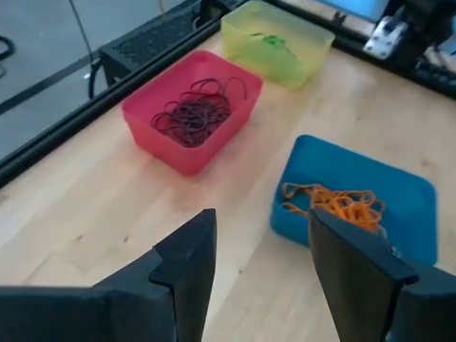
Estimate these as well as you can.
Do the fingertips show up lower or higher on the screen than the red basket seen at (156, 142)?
lower

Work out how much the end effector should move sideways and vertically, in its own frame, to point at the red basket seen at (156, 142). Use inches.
left by 4.4, down by 1.6

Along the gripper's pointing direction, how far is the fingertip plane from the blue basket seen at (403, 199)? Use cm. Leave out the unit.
28.3

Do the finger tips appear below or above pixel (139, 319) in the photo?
above

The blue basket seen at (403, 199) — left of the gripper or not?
no

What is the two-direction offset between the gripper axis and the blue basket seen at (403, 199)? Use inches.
right by 8.6, down by 4.6

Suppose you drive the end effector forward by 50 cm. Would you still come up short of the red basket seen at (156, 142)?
no

